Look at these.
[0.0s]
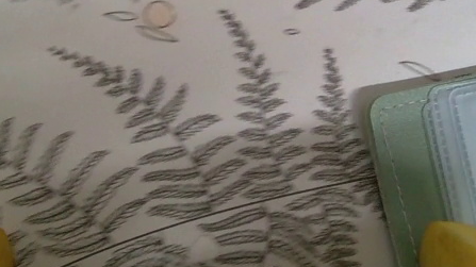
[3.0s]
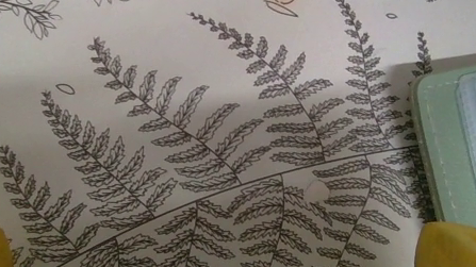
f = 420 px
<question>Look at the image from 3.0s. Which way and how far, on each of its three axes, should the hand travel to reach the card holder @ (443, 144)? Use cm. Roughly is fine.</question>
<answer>6 cm right, 1 cm up, 3 cm forward</answer>
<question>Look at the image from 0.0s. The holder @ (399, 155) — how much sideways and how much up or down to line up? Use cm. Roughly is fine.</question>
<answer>5 cm right, 1 cm up</answer>
